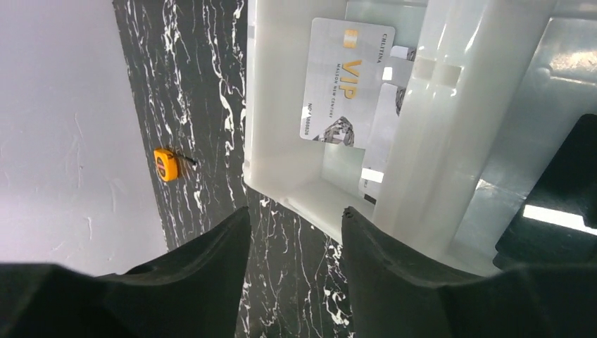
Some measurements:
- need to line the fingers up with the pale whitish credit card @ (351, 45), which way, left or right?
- The pale whitish credit card @ (351, 45)? right.
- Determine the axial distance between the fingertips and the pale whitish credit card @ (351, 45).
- Close to 11.4 centimeters.
